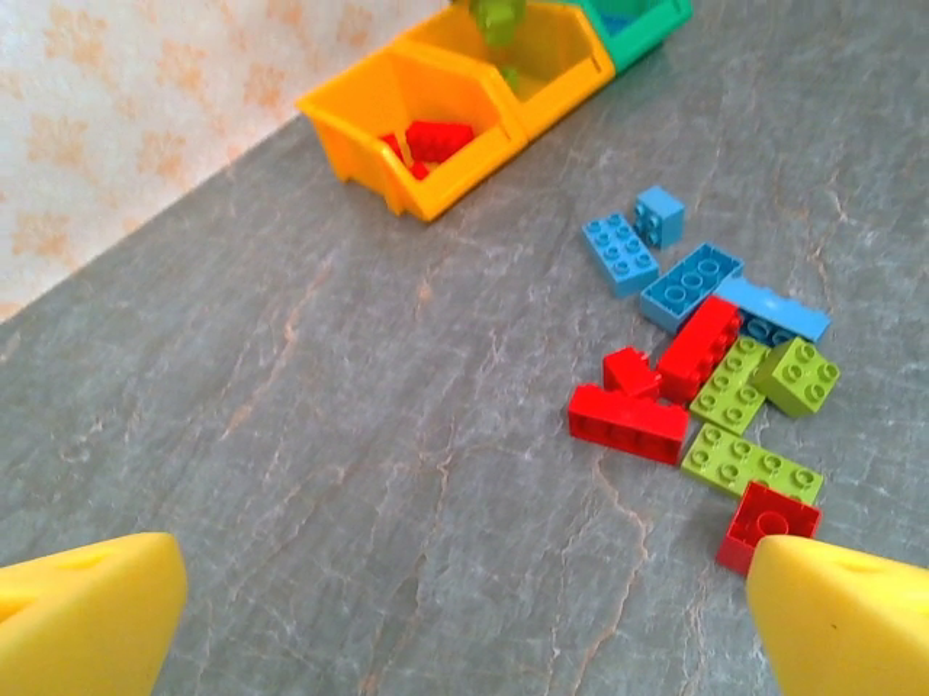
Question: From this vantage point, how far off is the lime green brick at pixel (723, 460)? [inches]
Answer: Depth: 12.3 inches.

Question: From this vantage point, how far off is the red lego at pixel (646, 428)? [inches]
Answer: Depth: 12.2 inches.

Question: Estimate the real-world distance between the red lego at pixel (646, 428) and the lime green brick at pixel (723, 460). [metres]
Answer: ~0.047 metres

